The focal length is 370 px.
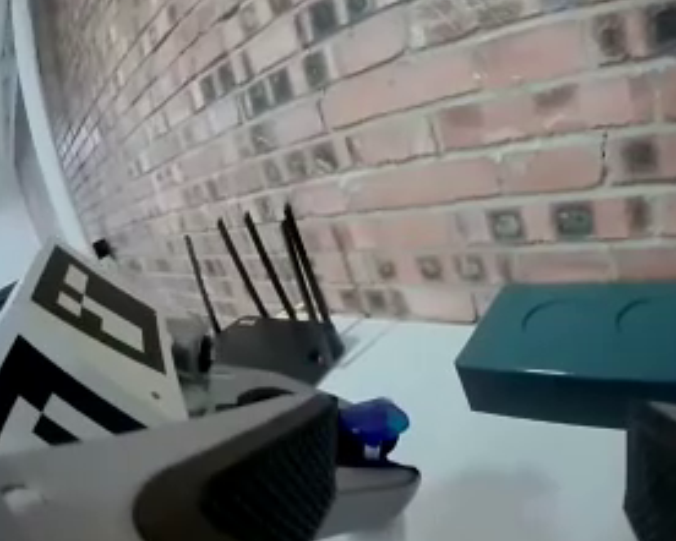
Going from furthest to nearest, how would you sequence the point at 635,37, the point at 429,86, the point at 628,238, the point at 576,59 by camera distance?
1. the point at 429,86
2. the point at 628,238
3. the point at 576,59
4. the point at 635,37

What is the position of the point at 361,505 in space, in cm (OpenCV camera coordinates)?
(0.4, 10.5, 15.9)

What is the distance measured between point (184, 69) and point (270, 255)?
1.332 ft

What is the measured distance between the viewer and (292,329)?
1.987ft

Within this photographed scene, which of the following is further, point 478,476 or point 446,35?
point 446,35

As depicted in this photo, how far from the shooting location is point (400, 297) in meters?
0.564

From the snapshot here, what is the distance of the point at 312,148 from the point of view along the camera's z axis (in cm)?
54.4

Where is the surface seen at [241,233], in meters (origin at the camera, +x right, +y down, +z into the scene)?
(-0.200, -0.072, 0.794)

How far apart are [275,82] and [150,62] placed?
0.464 metres

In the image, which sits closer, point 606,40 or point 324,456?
point 324,456

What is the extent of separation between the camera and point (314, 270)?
0.674m

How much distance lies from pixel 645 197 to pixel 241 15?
62.9 centimetres

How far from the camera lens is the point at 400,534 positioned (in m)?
0.286

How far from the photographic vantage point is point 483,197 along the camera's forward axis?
15.41 inches

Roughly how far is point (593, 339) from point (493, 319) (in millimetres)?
113

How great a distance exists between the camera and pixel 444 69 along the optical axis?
13.86 inches

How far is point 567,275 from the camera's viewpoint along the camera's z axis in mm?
363

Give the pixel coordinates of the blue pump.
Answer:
[371,429]
